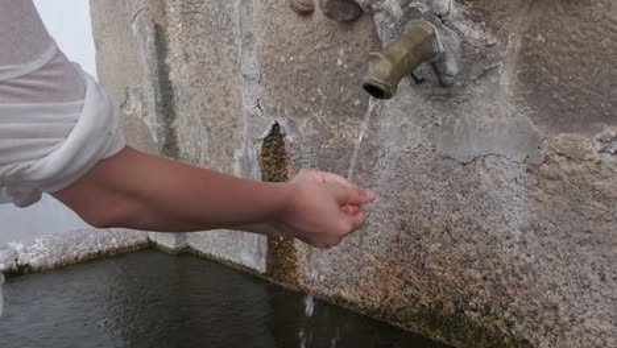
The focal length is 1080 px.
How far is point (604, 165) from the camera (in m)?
1.250
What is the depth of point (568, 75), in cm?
127.4
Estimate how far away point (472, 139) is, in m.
1.394
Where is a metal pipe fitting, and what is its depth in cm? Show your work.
Position in the image: (401, 59)
Edge pixels: (365, 90), (434, 29)
Size in pixels = √((434 − 365)² + (90 − 29)²) = 92 px
Real size ≈ 11.0 cm
Distance = focal length × real size / size in pixels = 1080 × 11.0 / 92 = 129.1 cm
